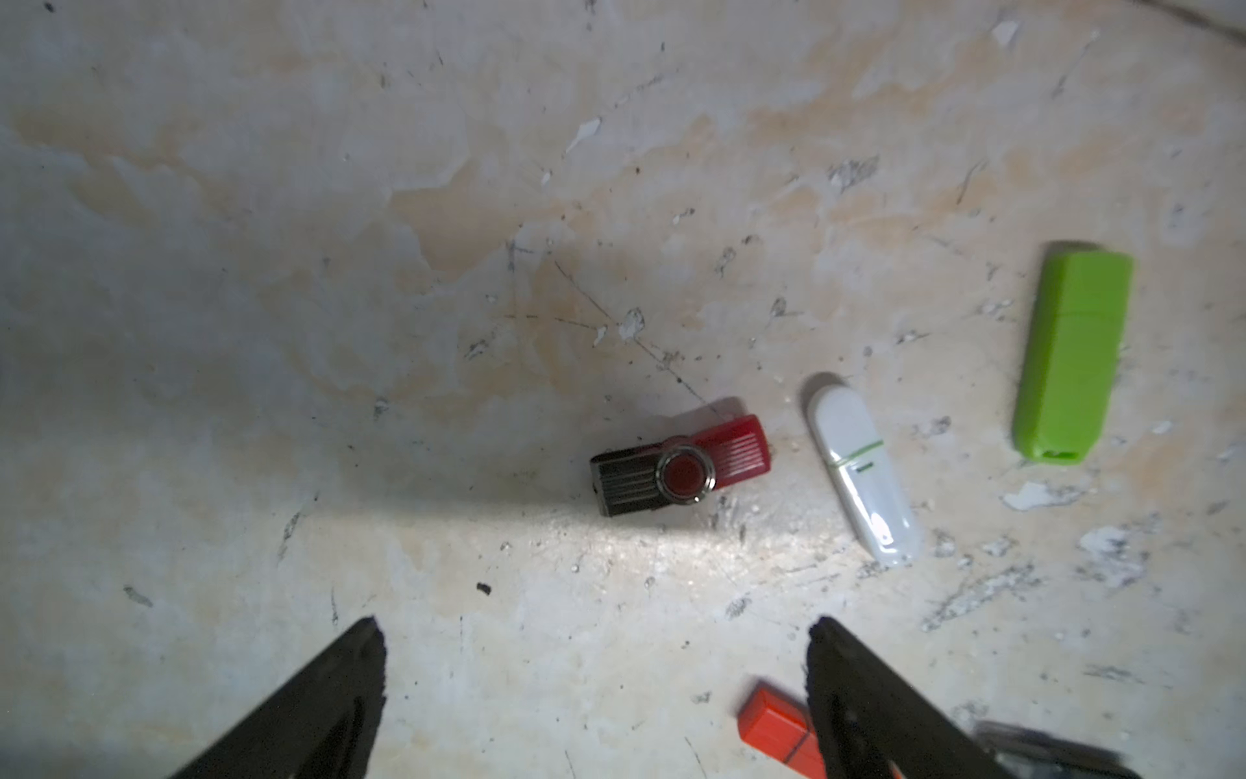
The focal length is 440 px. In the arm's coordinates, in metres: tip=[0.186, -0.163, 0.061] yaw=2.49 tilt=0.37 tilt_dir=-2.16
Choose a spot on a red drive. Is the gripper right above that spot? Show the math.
Red drive: at (672, 472)
Where the gripper would land: (613, 532)
Gap right in the picture ≈ 0.018 m
Gap up in the picture ≈ 0.023 m
Picture right, in the arm's axes = (cos(yaw), sin(yaw)) = (cos(2.49), sin(2.49)) = (-0.795, 0.606)
Picture up, in the arm's axes = (-sin(yaw), cos(yaw)) = (-0.606, -0.795)
Move = gap right × picture right + gap up × picture up = 0.018 × (-0.795, 0.606) + 0.023 × (-0.606, -0.795) = (-0.028, -0.007) m
New position = tip + move = (0.186, -0.163) + (-0.028, -0.007) = (0.158, -0.170) m
Distance to move = √((-0.028)² + (-0.007)²) = 0.029 m
Lined up (within 0.02 m)? 0.029 ≥ 0.02, so no
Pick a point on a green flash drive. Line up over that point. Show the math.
Green flash drive: at (1084, 285)
Where the gripper would land: (613, 532)
Gap right in the picture ≈ 0.135 m
Gap up in the picture ≈ 0.074 m
Picture right, in the arm's axes = (cos(yaw), sin(yaw)) = (cos(2.49), sin(2.49)) = (-0.795, 0.606)
Picture up, in the arm's axes = (-sin(yaw), cos(yaw)) = (-0.606, -0.795)
Move = gap right × picture right + gap up × picture up = 0.135 × (-0.795, 0.606) + 0.074 × (-0.606, -0.795) = (-0.152, 0.023) m
New position = tip + move = (0.186, -0.163) + (-0.152, 0.023) = (0.034, -0.140) m
Distance to move = √((-0.152)² + 0.023²) = 0.154 m
Lined up before moving (within 0.02 m)? 0.154 ≥ 0.02, so no
